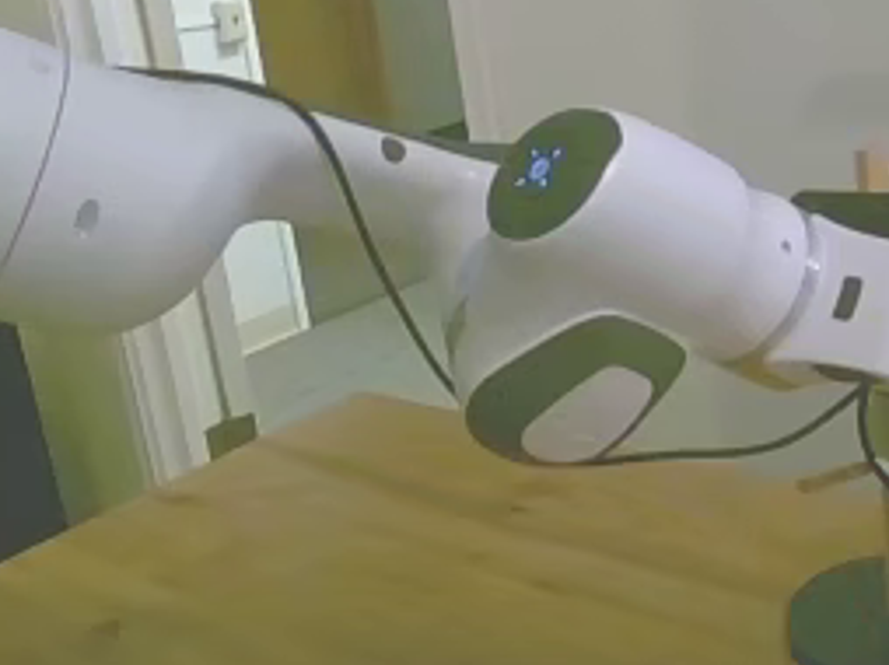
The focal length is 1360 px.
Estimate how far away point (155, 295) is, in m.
0.459
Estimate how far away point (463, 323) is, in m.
0.651
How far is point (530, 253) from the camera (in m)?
0.577
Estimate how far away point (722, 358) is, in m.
0.594
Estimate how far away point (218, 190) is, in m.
0.470
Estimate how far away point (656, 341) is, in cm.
57.4
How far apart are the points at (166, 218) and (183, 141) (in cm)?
2.9
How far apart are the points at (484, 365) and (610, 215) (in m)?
0.101
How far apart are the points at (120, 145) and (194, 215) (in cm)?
3.3
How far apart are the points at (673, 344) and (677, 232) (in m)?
0.048
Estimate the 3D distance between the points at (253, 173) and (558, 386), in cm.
16.4
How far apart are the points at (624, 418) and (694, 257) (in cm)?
7.7
